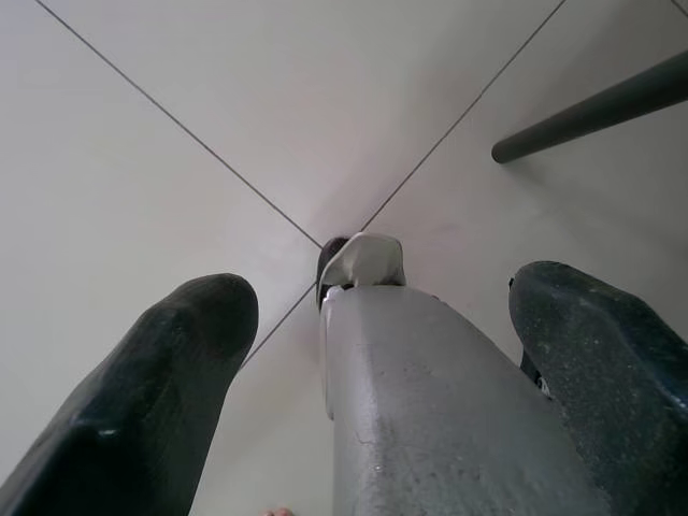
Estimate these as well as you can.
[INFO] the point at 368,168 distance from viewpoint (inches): 24.1
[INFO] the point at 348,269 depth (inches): 10.9
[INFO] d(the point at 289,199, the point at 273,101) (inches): 5.3
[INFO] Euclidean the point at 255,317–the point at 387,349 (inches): 2.3
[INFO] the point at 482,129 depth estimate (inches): 24.2
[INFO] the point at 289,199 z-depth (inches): 23.9
